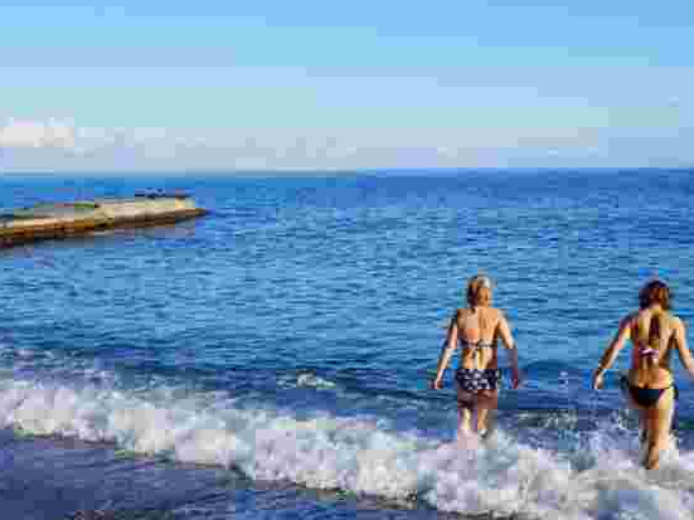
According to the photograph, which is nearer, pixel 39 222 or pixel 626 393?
pixel 626 393

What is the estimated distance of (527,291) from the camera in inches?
962

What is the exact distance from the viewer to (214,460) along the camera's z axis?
9607 millimetres

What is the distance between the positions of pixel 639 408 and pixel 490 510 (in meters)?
1.91

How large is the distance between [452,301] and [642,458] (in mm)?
14221

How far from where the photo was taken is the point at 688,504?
25.4 ft

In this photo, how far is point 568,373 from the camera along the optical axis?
1441 cm

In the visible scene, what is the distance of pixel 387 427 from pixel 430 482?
236 cm

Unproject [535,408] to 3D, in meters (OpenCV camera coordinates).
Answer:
(2.76, 2.17, 12.10)

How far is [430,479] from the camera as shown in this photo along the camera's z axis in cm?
871

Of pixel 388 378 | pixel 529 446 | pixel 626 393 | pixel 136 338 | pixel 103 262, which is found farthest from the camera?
pixel 103 262

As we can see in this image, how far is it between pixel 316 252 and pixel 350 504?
29.6 metres

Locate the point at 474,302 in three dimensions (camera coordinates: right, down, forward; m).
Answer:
(1.38, 0.46, 8.97)

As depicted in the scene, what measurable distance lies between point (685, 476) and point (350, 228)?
4552cm

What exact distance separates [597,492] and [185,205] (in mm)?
58685

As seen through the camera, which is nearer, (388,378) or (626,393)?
(626,393)

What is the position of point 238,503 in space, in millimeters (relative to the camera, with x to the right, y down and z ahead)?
(-1073, 2411, 8283)

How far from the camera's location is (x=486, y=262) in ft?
107

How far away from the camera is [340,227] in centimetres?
5548

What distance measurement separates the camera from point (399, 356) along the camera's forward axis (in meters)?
15.7

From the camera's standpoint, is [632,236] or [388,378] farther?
[632,236]

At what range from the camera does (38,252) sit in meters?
39.0

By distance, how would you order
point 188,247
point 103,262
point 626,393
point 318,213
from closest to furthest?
1. point 626,393
2. point 103,262
3. point 188,247
4. point 318,213
